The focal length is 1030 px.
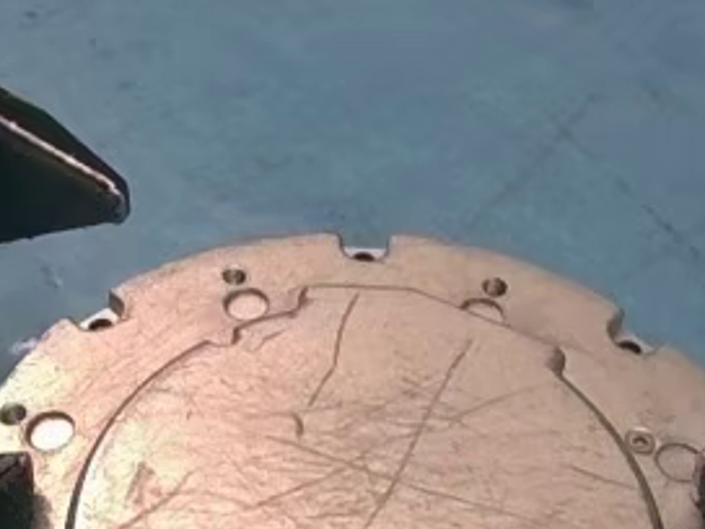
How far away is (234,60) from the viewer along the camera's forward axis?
0.257 meters

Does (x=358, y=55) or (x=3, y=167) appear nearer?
(x=3, y=167)

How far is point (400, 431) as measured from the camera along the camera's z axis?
0.099m

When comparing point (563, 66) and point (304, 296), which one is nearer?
point (304, 296)

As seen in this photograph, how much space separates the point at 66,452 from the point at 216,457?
0.058 feet

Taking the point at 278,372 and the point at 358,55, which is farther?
the point at 358,55

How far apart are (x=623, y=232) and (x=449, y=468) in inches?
4.51

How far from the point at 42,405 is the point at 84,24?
19.2 cm

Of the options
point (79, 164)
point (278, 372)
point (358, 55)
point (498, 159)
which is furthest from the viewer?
point (358, 55)

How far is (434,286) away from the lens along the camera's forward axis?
0.120 meters

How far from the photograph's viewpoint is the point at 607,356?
114mm

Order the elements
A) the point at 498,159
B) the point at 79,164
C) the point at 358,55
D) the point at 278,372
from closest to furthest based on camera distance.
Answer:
the point at 278,372 → the point at 79,164 → the point at 498,159 → the point at 358,55

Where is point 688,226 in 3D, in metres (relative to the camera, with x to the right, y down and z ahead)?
(0.062, -0.006, 0.201)

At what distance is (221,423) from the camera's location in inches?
3.91

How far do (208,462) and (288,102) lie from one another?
155mm

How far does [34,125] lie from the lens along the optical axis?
14.6 cm

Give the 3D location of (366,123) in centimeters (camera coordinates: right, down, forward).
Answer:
(0.3, -3.1, 23.3)

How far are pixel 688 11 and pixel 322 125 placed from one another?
94mm

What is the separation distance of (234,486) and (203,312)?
2.7 cm

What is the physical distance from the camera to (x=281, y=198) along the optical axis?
214 millimetres

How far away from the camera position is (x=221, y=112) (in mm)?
240

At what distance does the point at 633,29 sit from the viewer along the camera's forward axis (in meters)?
0.254

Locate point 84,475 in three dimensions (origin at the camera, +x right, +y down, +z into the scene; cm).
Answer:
(-2.6, 2.0, 9.6)
